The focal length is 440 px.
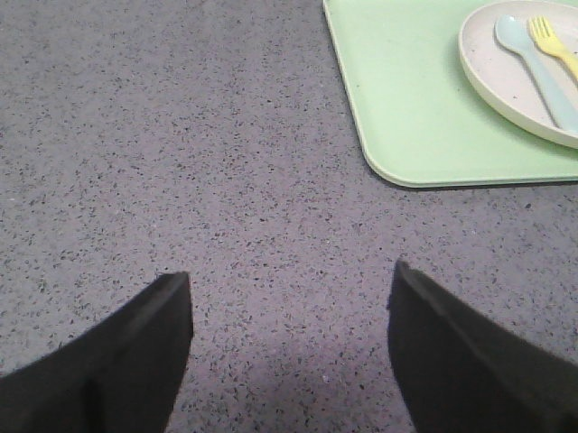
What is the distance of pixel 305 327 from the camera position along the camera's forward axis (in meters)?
0.26

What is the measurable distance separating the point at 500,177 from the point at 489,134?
0.182 ft

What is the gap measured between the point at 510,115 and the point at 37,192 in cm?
35.6

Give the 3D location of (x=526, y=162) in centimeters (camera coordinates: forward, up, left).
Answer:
(34.8, 2.6, -18.5)

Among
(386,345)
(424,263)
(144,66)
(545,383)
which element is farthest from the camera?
(144,66)

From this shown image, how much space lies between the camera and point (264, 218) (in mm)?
299

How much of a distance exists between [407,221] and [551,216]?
0.352 feet

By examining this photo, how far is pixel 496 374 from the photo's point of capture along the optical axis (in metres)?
0.07

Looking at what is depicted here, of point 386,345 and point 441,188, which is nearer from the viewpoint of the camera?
point 386,345

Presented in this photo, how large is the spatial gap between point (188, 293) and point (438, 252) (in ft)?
0.73

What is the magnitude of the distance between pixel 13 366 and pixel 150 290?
0.602ft

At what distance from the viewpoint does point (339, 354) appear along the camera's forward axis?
0.25m

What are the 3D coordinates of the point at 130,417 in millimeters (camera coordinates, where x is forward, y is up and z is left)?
(80, -39, 28)

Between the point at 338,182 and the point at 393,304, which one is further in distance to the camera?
the point at 338,182

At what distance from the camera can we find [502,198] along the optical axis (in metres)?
0.33

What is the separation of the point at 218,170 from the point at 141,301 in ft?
0.75

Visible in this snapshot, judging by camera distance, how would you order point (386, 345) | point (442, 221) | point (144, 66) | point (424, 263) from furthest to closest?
point (144, 66) > point (442, 221) > point (424, 263) > point (386, 345)

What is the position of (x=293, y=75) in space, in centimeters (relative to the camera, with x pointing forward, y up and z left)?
(39.2, 10.7, -0.4)

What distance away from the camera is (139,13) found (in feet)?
1.40

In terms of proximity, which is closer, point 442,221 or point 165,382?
point 165,382

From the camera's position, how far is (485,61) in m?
0.42

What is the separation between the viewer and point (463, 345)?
0.261 ft

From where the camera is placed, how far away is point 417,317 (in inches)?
3.85
